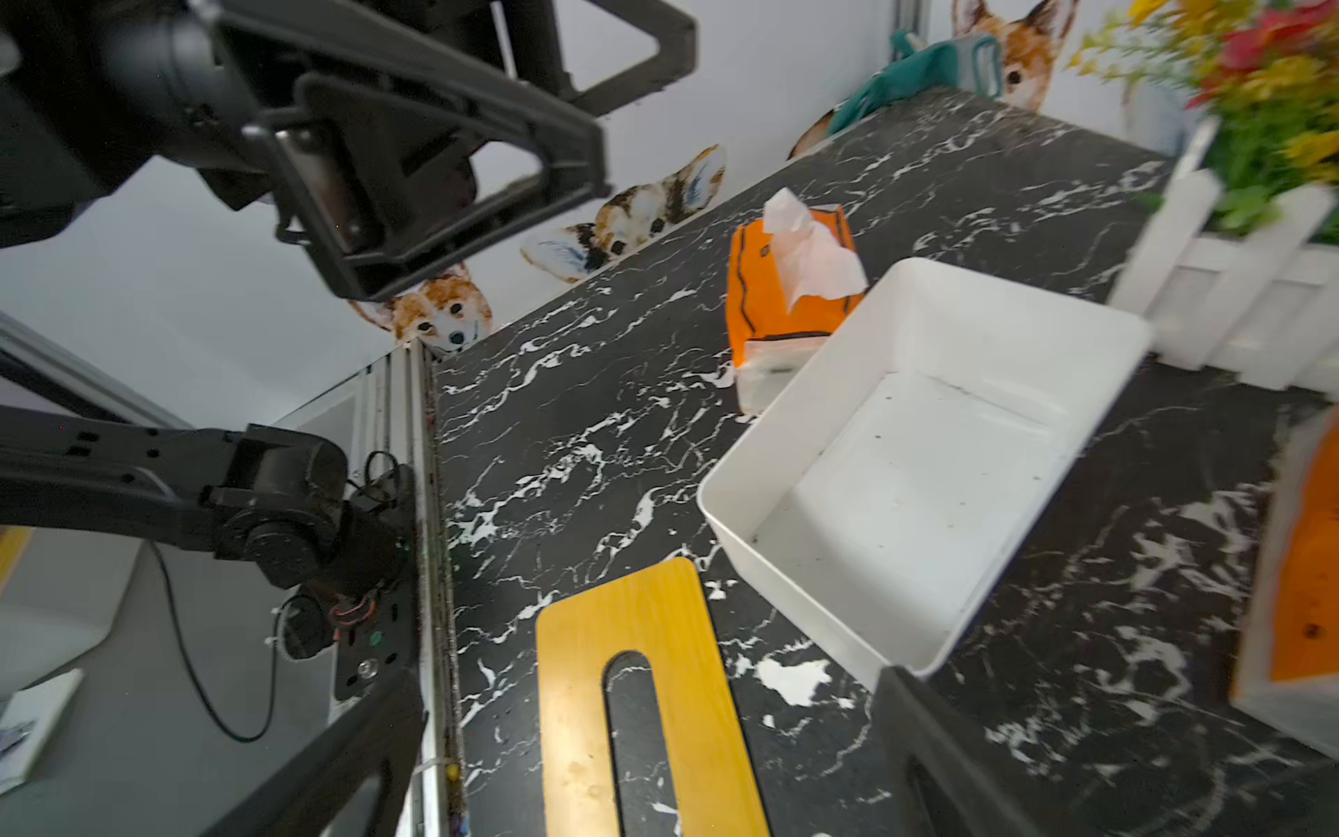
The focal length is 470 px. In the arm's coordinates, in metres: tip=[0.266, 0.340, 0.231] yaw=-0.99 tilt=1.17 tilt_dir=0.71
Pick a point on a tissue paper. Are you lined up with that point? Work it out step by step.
Tissue paper: pixel (820, 268)
Where the gripper would land if lowered straight down: (767, 784)
Error right in the image: about 0.091 m
Error up in the image: about 0.280 m
Image right, in the arm's axes = (cos(yaw), sin(yaw)) = (cos(-0.99), sin(-0.99)) = (0.549, -0.836)
Image up, in the arm's axes = (-sin(yaw), cos(yaw)) = (0.836, 0.549)
Move = error right * image right + error up * image up = 0.091 * (0.549, -0.836) + 0.280 * (0.836, 0.549) = (0.284, 0.078) m
New position = tip + move = (0.266, 0.340) + (0.284, 0.078) = (0.550, 0.418) m
Length of the move = sqrt(0.284^2 + 0.078^2) = 0.295 m
Lined up (within 0.02 m)? 0.295 >= 0.02, so no
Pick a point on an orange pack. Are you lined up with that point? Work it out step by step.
Orange pack: pixel (755, 298)
Where the gripper would land if lowered straight down: (767, 784)
Error right in the image: about 0.043 m, ignoring height (the point only appears left of the landing spot because of the viewpoint)
Error up in the image: about 0.280 m
Image right, in the arm's axes = (cos(yaw), sin(yaw)) = (cos(-0.99), sin(-0.99)) = (0.549, -0.836)
Image up, in the arm's axes = (-sin(yaw), cos(yaw)) = (0.836, 0.549)
Move = error right * image right + error up * image up = 0.043 * (0.549, -0.836) + 0.280 * (0.836, 0.549) = (0.258, 0.118) m
New position = tip + move = (0.266, 0.340) + (0.258, 0.118) = (0.524, 0.458) m
Length of the move = sqrt(0.258^2 + 0.118^2) = 0.284 m
Lined up (within 0.02 m)? 0.284 >= 0.02, so no
